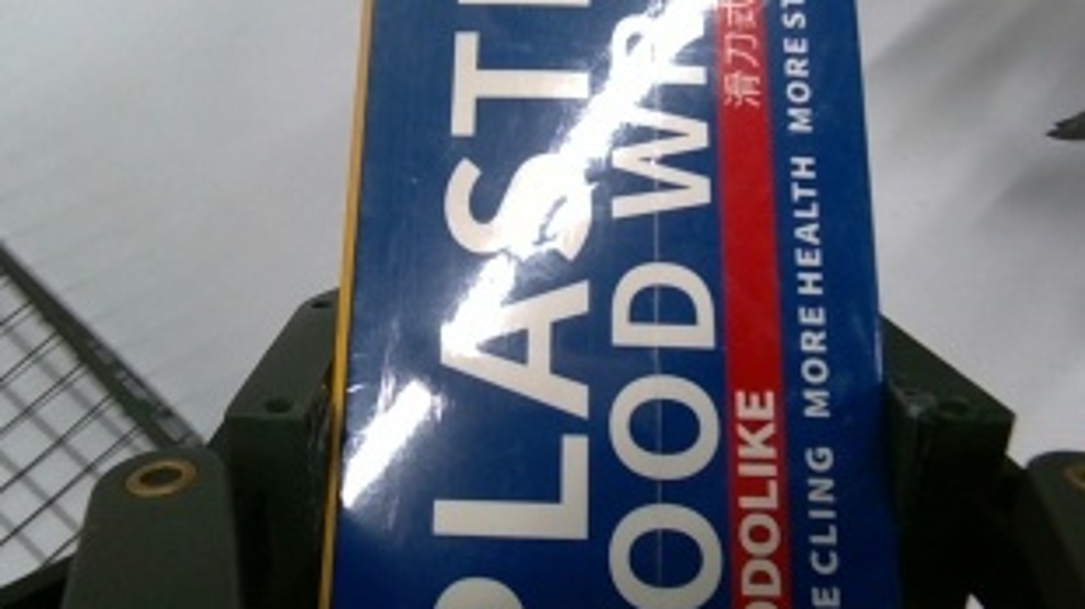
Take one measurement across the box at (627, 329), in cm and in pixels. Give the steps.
True span ≈ 5.7 cm
Edge pixels: (341, 329), (880, 329)
Span in pixels = 880 - 341 = 539 px
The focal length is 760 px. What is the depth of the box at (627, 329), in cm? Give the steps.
Depth = focal length · true span / span in pixels = 760 · 5.7 / 539 = 8.0 cm
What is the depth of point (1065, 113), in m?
0.296
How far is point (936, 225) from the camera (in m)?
0.277
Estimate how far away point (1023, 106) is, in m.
0.295
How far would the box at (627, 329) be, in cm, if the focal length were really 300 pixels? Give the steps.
Depth = focal length · true span / span in pixels = 300 · 5.7 / 539 = 3.2 cm
